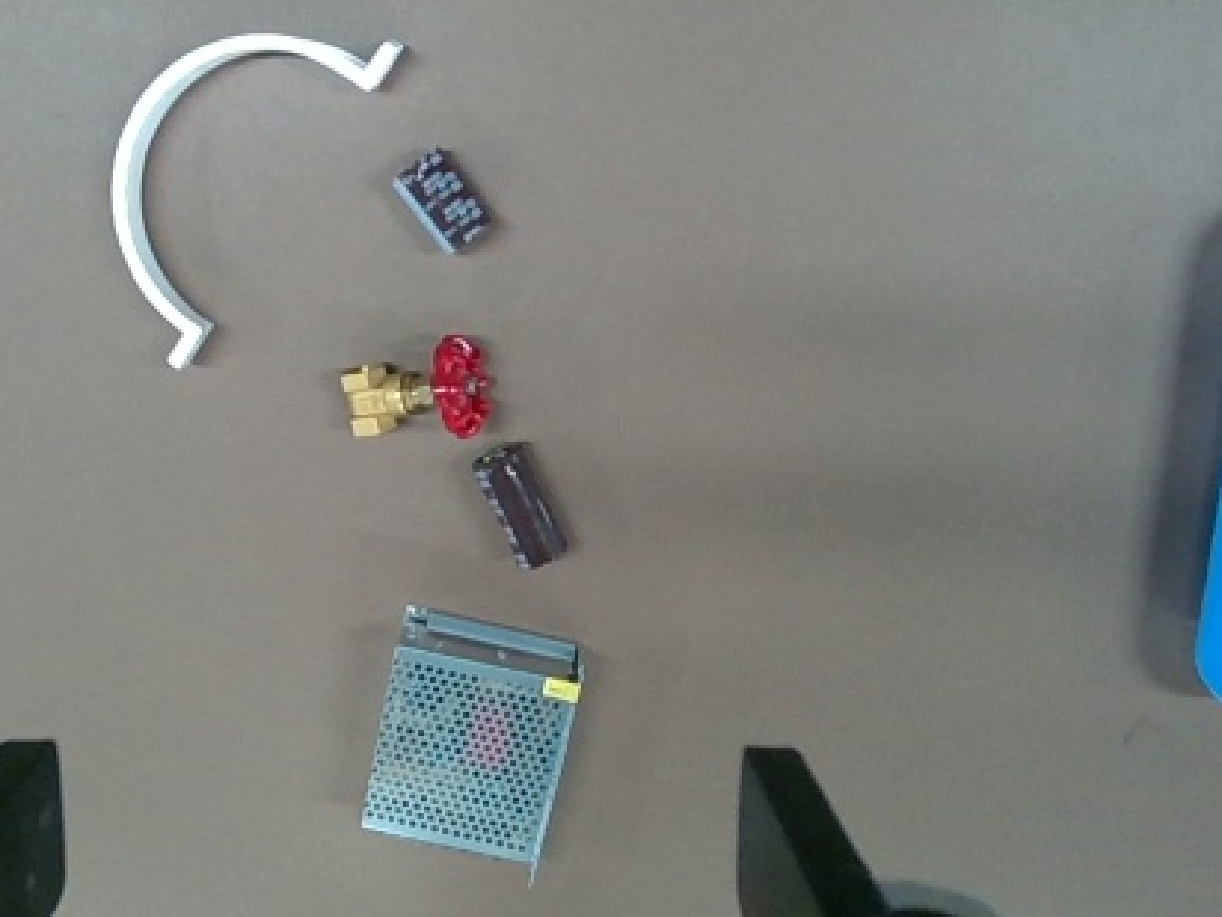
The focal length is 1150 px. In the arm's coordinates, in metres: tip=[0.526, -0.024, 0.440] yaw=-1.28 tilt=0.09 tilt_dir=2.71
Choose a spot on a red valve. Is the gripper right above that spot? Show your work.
Red valve: at (458, 363)
Where the gripper would land: (502, 362)
Offset right in the image ≈ -0.020 m
Offset up in the image ≈ 0.006 m
Image right, in the arm's axes = (cos(yaw), sin(yaw)) = (cos(-1.28), sin(-1.28)) = (0.287, -0.958)
Image up, in the arm's axes = (-sin(yaw), cos(yaw)) = (0.958, 0.287)
Move = offset right * image right + offset up * image up = -0.020 * (0.287, -0.958) + 0.006 * (0.958, 0.287) = (0.000, 0.021) m
New position = tip + move = (0.526, -0.024) + (0.000, 0.021) = (0.526, -0.003) m
Distance to move = sqrt(0.000^2 + 0.021^2) = 0.021 m
Lined up (within 0.02 m)? 0.021 >= 0.02, so no
